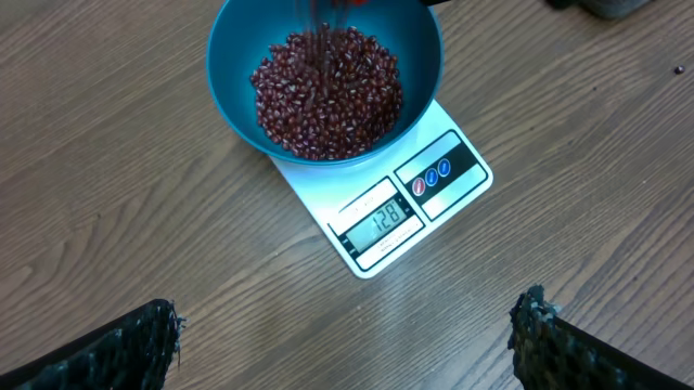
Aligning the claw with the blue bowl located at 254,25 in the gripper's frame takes 7.6 cm left and 7.2 cm up.
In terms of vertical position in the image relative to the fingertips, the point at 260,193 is further up.
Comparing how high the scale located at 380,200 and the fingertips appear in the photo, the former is higher.
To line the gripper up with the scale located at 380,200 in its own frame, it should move 2.8 cm right and 6.7 cm down.
